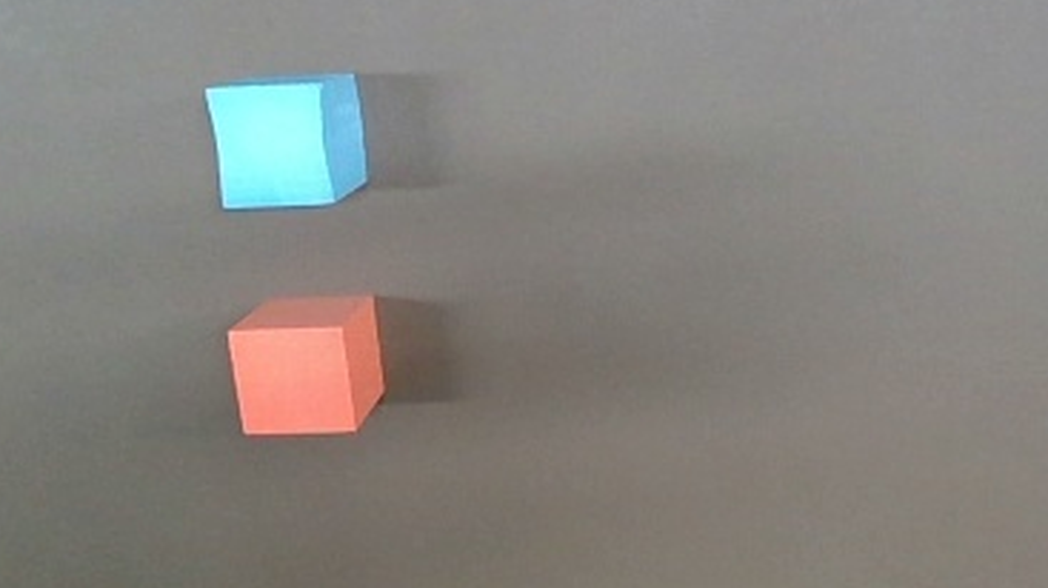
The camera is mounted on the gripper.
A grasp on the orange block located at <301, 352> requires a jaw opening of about 78 millimeters.
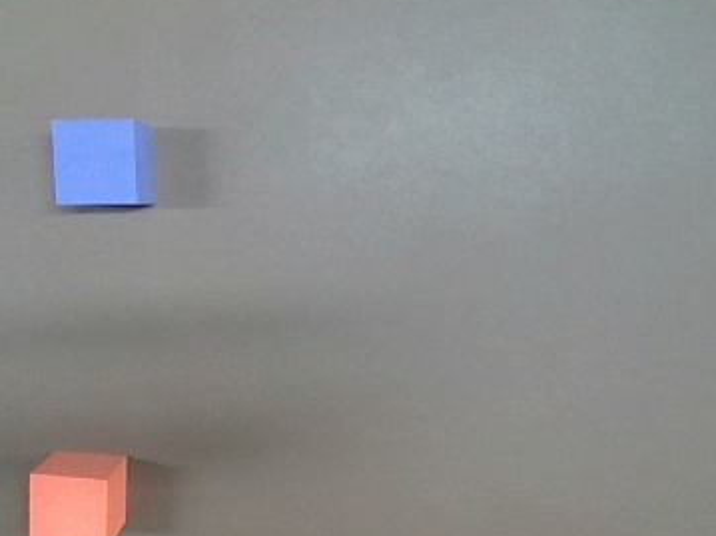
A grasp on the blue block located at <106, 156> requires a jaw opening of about 72 millimeters.
